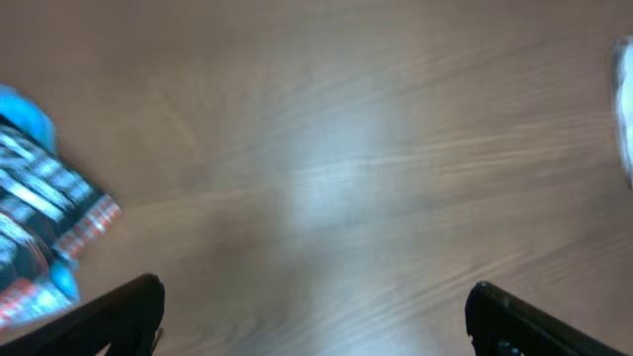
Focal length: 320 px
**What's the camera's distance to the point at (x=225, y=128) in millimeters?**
412 mm

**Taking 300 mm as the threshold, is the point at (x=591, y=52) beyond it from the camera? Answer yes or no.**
Yes

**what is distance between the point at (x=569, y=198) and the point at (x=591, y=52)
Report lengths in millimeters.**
218 mm

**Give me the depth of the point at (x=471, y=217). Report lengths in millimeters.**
425 mm

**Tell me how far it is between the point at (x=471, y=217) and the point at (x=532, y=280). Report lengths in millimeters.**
117 mm

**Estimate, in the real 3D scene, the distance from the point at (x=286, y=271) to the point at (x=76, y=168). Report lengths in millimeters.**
289 mm

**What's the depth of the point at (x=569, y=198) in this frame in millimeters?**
438 mm

